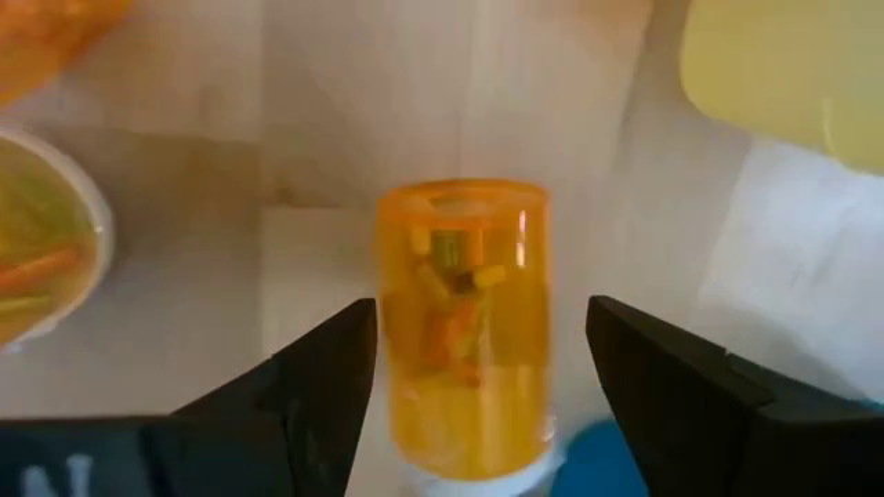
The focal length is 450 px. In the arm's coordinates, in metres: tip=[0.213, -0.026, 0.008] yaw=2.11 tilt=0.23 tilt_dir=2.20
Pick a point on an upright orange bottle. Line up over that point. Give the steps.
Upright orange bottle: pixel (467, 325)
Spot straight below the gripper: (484, 325)
Error right in the image ≈ -0.004 m
Error up in the image ≈ 0.003 m
Image right, in the arm's axes = (cos(yaw), sin(yaw)) = (cos(2.11), sin(2.11)) = (-0.513, 0.858)
Image up, in the arm's axes = (-sin(yaw), cos(yaw)) = (-0.858, -0.513)
Move = error right · image right + error up · image up = -0.004 · (-0.513, 0.858) + 0.003 · (-0.858, -0.513) = (-0.001, -0.005) m
Target = tip + move = (0.213, -0.026) + (-0.001, -0.005) = (0.212, -0.031) m
Distance to move = √((-0.001)² + (-0.005)²) = 0.005 m
Lined up before moving (within 0.02 m)? 0.005 < 0.02, so yes
